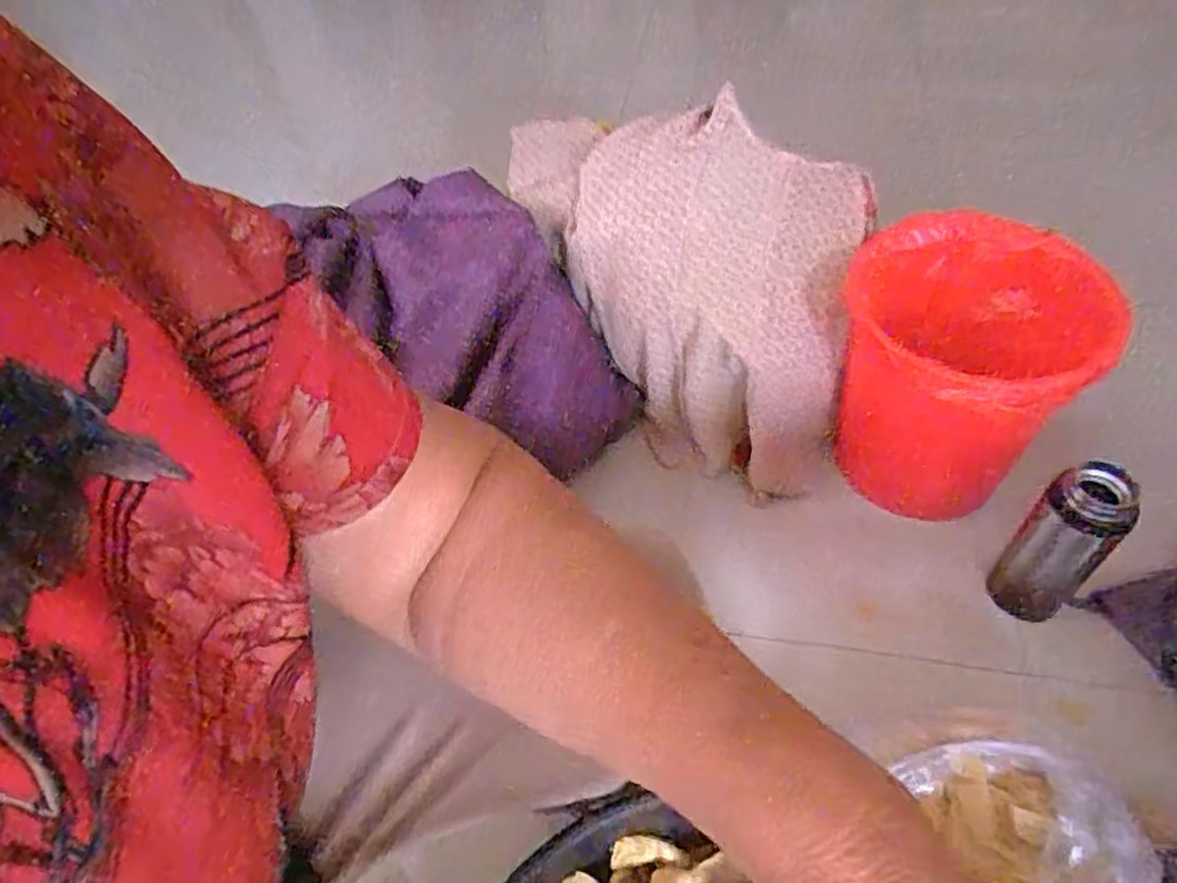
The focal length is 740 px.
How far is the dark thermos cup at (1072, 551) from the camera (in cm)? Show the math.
Opposite edges: (1124, 468), (1000, 609)
True span ≈ 18.4 cm
Span in the image = √((1124 − 1000)² + (609 − 468)²) = 188 px
Distance from the camera = focal length × true span ÷ span in the image = 740 × 18.4 ÷ 188 = 72.4 cm
